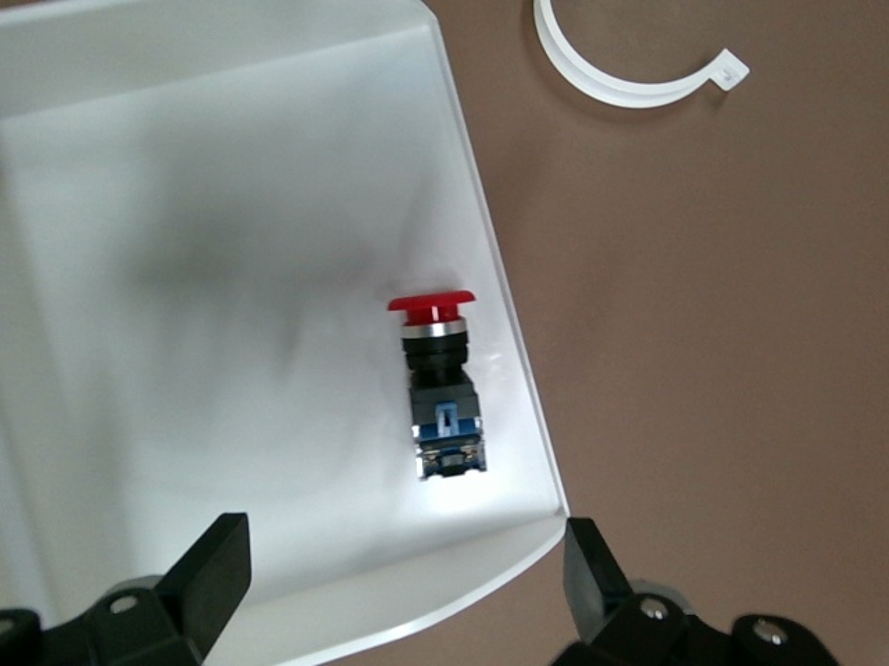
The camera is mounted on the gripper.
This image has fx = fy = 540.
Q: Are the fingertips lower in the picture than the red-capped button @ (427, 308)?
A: yes
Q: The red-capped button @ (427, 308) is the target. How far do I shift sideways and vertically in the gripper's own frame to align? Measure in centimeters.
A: 0.2 right / 6.1 up
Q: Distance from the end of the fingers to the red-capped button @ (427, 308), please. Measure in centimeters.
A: 11.4
